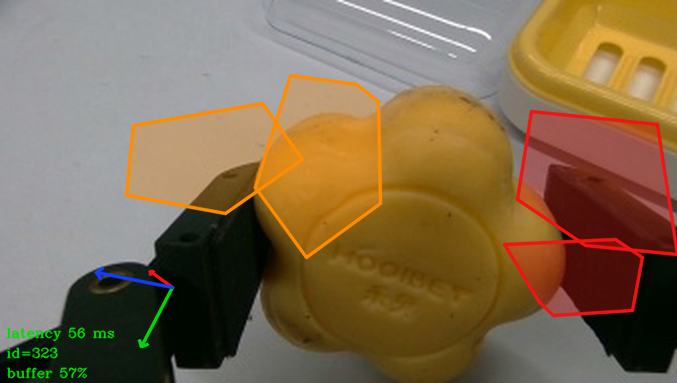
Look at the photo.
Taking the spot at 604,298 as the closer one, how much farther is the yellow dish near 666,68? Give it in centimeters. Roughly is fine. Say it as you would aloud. nine centimetres
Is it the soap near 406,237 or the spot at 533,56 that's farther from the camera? the spot at 533,56
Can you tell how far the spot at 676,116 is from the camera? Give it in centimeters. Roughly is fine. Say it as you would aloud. twelve centimetres
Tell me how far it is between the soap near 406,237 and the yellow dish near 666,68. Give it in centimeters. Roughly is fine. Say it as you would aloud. sixteen centimetres
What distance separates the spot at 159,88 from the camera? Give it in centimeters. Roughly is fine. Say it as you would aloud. twenty centimetres
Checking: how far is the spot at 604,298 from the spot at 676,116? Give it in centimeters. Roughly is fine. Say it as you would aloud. eight centimetres
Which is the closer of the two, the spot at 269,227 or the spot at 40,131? the spot at 269,227
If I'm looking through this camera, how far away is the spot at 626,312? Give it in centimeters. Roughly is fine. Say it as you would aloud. seven centimetres
